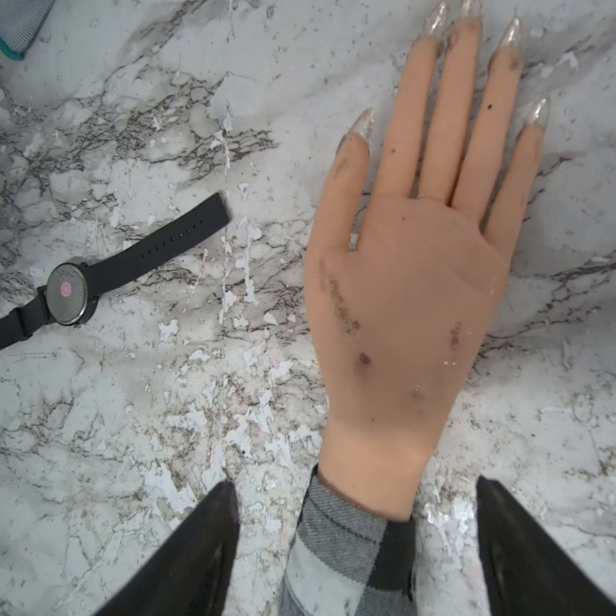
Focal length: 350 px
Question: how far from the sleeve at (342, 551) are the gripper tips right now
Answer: around 5.8cm

